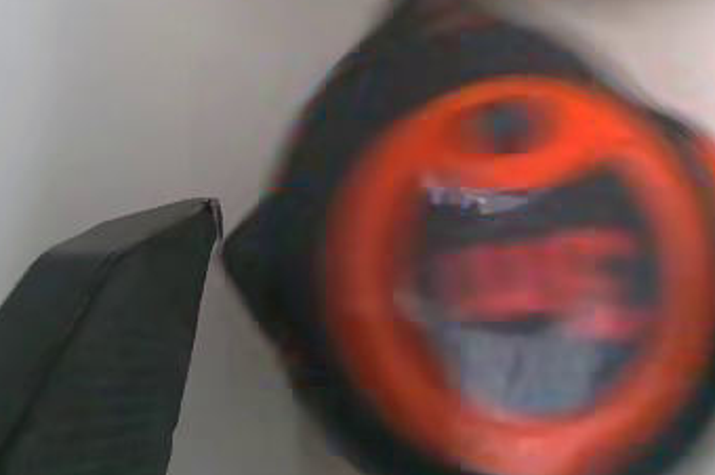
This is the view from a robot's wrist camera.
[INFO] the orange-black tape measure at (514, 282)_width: 5 centimeters
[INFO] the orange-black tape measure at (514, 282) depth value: 8 centimeters
